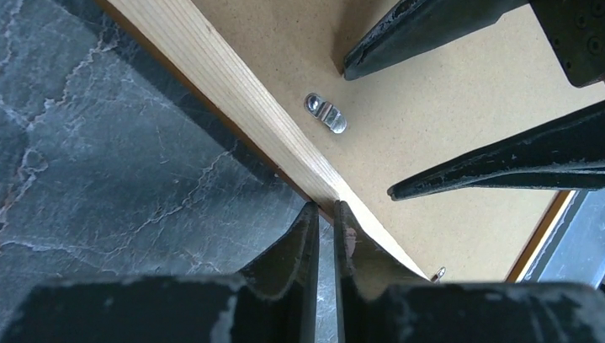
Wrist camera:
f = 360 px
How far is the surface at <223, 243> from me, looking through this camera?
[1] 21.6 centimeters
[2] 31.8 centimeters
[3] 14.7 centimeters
[3] 14.7 centimeters
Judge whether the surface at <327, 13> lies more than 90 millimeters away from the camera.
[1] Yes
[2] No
[1] Yes
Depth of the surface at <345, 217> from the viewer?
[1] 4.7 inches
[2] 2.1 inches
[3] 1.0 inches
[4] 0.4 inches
[1] 4.7 inches
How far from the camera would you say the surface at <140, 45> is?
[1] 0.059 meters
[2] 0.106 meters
[2] 0.106 meters
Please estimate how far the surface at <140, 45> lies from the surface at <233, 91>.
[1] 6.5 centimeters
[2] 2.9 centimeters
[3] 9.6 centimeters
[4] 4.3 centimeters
[2] 2.9 centimeters
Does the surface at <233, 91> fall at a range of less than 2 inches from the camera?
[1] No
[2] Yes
[1] No
